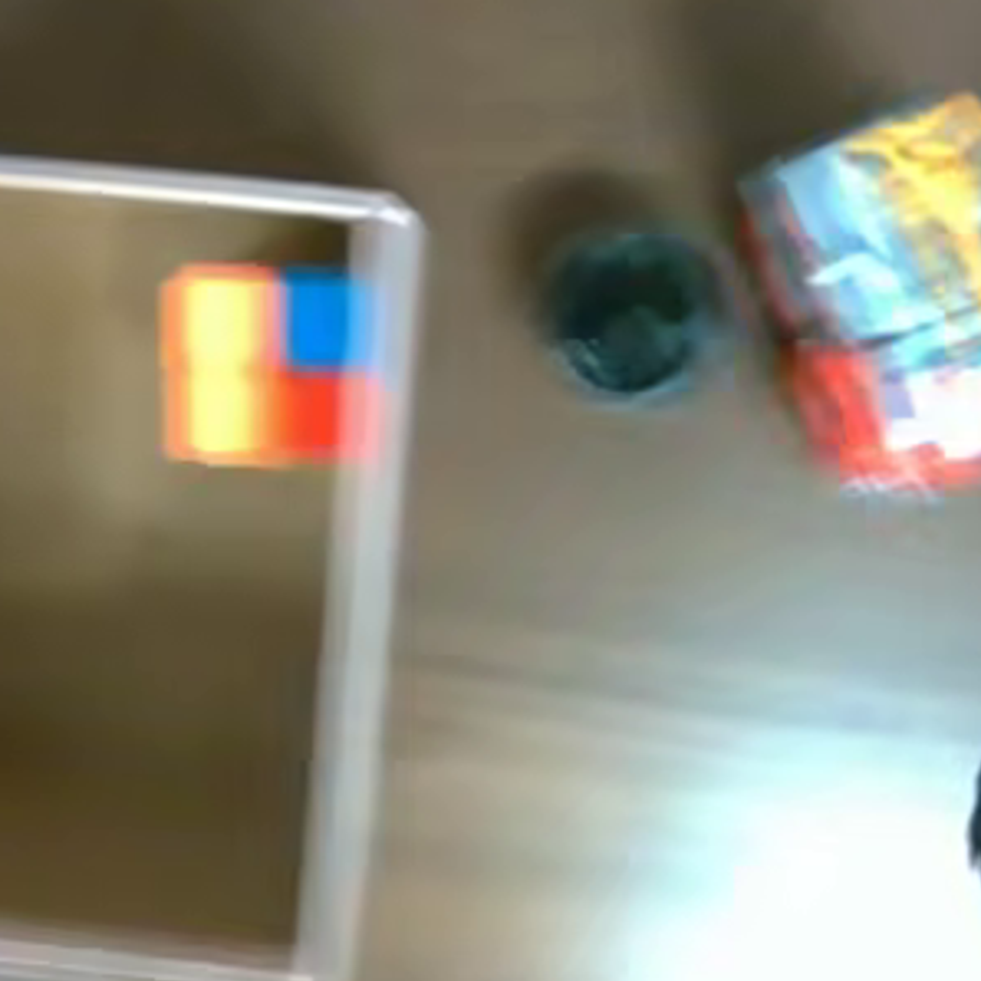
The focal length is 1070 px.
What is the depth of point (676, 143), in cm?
32.0
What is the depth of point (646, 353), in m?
0.30
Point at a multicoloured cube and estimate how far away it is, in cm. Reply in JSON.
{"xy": [261, 324], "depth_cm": 28.2}
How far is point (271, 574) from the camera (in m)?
0.34
